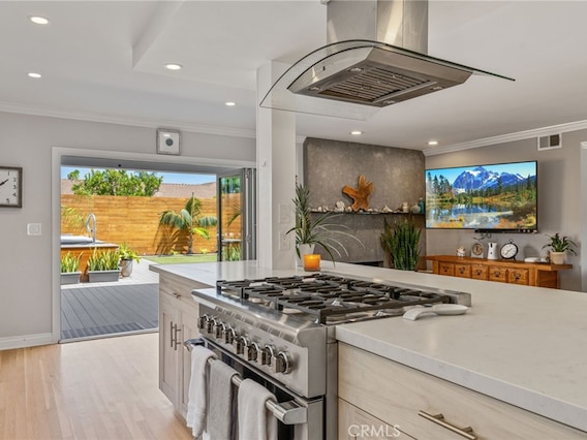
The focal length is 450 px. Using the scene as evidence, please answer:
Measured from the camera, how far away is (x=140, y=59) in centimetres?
276

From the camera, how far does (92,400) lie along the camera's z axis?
3008 mm

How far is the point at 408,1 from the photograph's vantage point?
1772 millimetres

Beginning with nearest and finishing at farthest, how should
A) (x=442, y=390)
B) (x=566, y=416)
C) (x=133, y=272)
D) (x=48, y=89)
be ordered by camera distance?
(x=566, y=416), (x=442, y=390), (x=48, y=89), (x=133, y=272)

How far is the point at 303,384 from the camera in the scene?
1.20m

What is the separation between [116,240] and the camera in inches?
420

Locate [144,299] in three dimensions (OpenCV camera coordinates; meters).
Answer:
(-2.19, 1.16, 6.59)

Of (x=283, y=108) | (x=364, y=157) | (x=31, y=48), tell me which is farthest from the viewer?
(x=364, y=157)

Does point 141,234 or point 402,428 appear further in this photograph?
point 141,234

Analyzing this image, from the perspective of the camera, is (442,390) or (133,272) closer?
(442,390)

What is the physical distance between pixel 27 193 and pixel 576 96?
5142mm

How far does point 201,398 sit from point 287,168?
1652mm

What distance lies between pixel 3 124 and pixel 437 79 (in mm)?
4175

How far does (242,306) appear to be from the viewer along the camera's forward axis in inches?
62.4

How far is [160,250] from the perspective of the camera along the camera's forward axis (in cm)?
1134

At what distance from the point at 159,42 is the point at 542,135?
4.67 meters

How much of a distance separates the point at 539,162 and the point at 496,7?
12.7ft

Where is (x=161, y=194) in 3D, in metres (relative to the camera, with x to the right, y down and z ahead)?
(-3.49, -0.67, 11.89)

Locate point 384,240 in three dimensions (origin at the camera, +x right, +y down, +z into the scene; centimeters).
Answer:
(134, 30, 654)

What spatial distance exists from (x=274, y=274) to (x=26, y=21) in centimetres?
197

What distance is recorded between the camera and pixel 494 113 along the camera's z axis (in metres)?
4.50

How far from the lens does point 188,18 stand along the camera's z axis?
7.24ft
